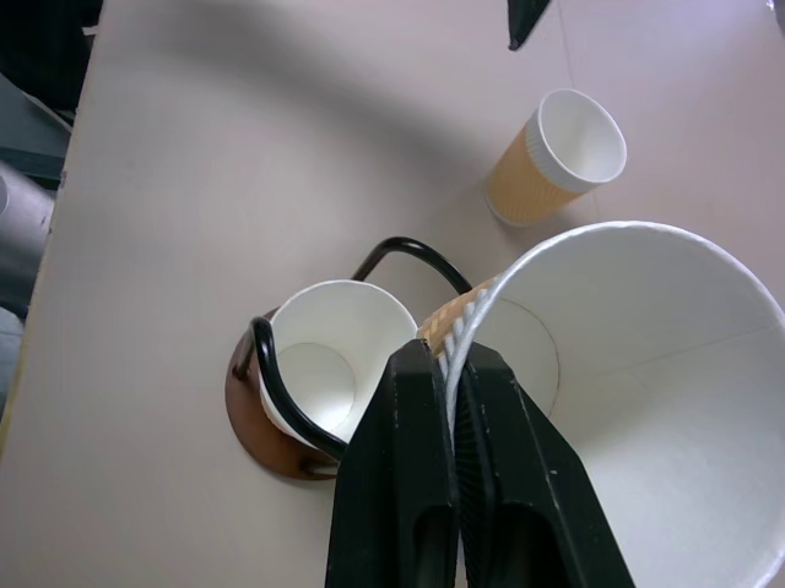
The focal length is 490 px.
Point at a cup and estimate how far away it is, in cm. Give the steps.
Position in the image: (568, 152)
Endpoints: (487, 188), (612, 119)
Apparent size = √((612 − 487)² + (188 − 119)²) = 143 px
Physical size ≈ 9.7 cm
Depth = focal length × physical size / apparent size = 490 × 9.7 / 143 = 33.2 cm
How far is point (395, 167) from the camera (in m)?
0.361
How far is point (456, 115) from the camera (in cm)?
39.8
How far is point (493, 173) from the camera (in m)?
0.367
